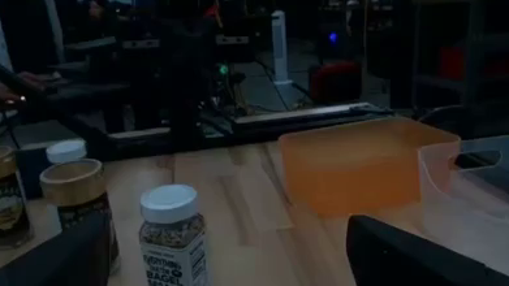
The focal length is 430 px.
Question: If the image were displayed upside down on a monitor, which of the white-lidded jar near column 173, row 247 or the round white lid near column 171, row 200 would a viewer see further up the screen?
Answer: the white-lidded jar

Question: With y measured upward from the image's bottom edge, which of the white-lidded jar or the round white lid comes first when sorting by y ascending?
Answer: the white-lidded jar

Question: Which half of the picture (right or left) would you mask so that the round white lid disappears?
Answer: left

